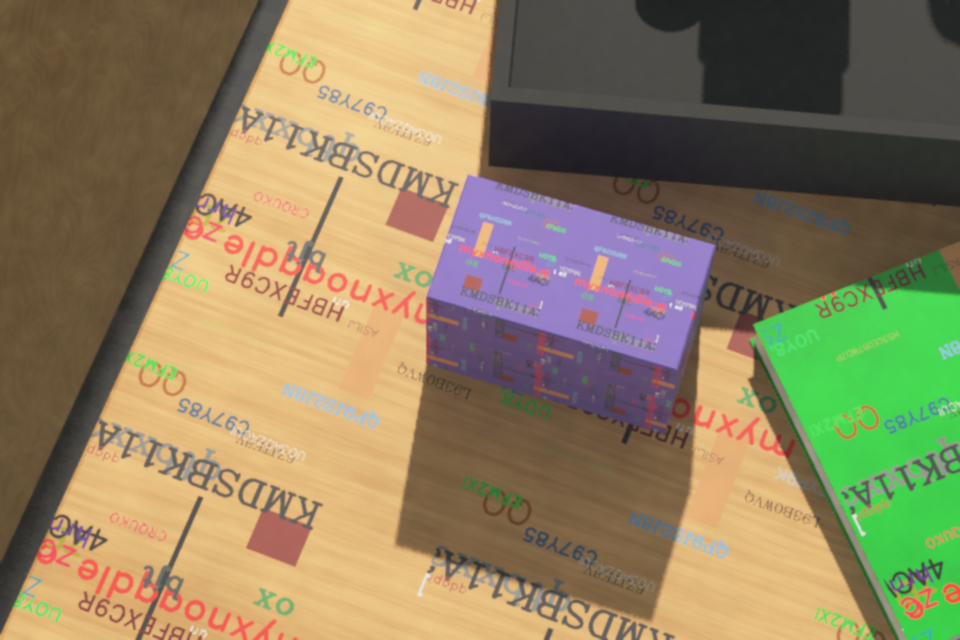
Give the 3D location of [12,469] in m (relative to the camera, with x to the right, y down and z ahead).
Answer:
(-0.301, 0.096, 2.151)

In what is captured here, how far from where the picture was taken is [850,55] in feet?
5.284

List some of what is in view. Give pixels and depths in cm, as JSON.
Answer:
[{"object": "box", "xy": [566, 303], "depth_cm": 147.4}]

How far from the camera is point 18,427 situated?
6.977 feet

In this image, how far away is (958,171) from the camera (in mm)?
1548

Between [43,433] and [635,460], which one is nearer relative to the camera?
[635,460]

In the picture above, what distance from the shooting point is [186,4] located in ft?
7.087

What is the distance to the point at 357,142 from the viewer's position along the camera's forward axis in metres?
1.594

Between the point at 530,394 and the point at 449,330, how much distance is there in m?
0.066

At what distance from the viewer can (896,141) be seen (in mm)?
1524

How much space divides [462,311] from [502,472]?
9.6 centimetres

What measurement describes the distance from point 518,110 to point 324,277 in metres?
0.125

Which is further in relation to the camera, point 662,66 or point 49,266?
point 49,266

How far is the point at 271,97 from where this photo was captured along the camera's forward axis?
1.602 m

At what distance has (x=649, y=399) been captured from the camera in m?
1.507

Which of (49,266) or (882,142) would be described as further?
(49,266)

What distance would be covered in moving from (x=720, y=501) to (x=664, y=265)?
122mm

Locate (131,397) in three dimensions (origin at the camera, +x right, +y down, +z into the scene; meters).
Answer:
(-0.161, 0.036, 1.546)
